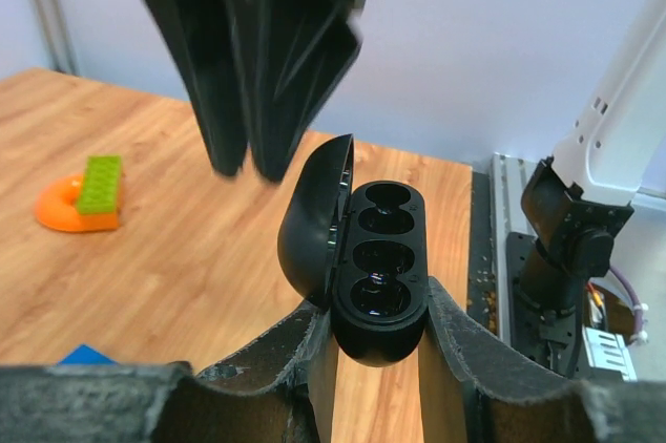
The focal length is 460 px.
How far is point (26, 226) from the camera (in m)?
0.444
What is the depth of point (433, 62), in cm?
65.8
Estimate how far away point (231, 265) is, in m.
0.451
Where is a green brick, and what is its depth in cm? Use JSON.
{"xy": [97, 201], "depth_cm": 44.5}
